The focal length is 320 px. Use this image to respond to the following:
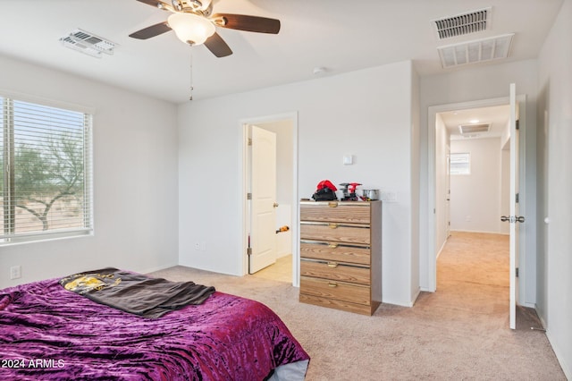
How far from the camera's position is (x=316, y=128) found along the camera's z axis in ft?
12.0

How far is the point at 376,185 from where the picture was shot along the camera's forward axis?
10.9ft

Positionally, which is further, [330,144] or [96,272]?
[330,144]

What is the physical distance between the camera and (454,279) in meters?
4.12

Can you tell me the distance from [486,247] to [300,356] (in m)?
5.94

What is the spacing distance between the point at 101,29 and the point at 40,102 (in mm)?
1361

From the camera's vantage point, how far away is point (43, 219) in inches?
132

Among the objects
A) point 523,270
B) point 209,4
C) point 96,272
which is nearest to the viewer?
point 209,4

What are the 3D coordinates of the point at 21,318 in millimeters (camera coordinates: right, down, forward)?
(-1299, 631, 1553)

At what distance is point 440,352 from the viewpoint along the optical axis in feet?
7.52

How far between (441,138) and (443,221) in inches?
72.6

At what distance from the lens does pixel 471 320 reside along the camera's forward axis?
9.32ft

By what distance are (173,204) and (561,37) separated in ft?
15.3

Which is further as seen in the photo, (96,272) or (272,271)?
(272,271)

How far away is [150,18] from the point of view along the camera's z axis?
2.36 meters

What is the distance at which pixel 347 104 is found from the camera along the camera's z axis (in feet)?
11.4

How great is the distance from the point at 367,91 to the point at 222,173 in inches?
86.6

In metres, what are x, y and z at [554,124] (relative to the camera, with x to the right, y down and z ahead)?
(2.05, -0.50, 2.41)

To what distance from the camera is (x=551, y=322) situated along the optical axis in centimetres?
241

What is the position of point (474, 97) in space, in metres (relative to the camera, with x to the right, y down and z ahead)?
(2.00, -0.99, 3.36)

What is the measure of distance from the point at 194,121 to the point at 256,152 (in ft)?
3.57

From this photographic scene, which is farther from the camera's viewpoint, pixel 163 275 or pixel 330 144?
pixel 163 275

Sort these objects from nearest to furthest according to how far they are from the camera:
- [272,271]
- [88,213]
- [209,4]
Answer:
[209,4]
[88,213]
[272,271]
